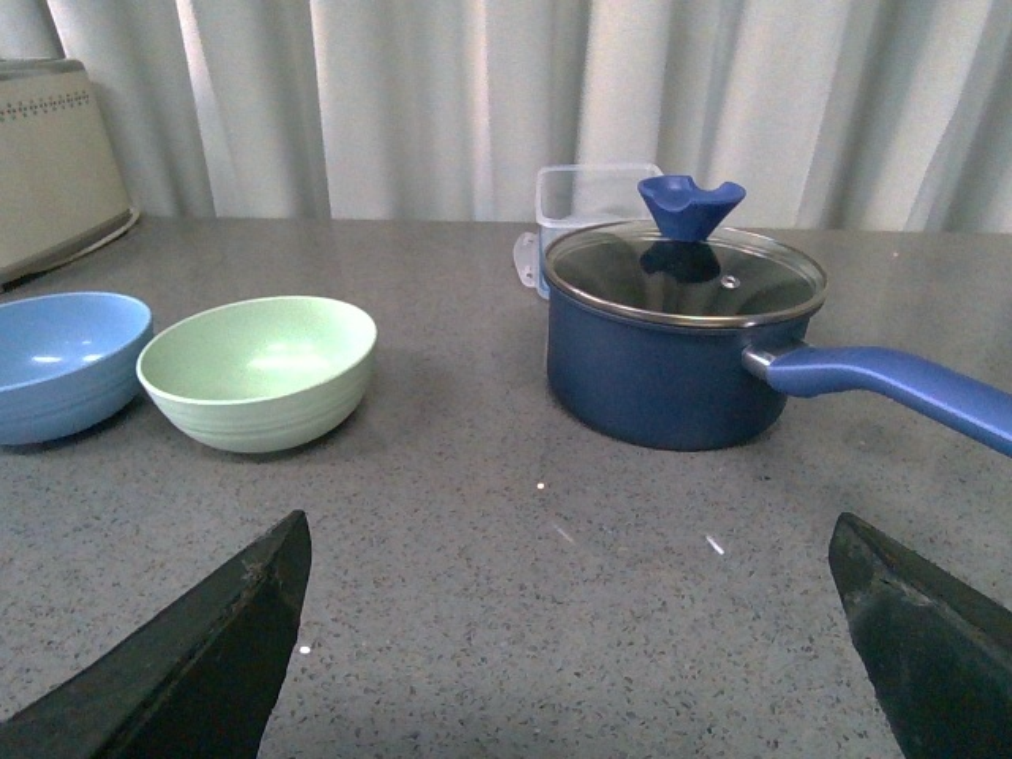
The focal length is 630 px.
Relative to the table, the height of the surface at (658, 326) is 8.4 centimetres.
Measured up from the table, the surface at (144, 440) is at 0.0 centimetres.
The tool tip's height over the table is 15.8 centimetres.
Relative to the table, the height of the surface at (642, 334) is 7.8 centimetres.
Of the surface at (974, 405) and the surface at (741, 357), the surface at (974, 405) is higher.
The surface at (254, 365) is 1.8 centimetres above the table.
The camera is 22.8 centimetres above the table.
